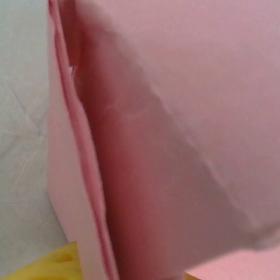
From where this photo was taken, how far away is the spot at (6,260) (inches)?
4.5 in
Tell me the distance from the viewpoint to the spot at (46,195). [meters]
0.125 m
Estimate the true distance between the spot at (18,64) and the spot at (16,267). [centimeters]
8.7 cm
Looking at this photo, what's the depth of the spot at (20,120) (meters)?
0.127 m
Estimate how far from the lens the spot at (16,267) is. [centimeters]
11.5 cm
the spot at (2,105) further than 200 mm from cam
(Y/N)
N
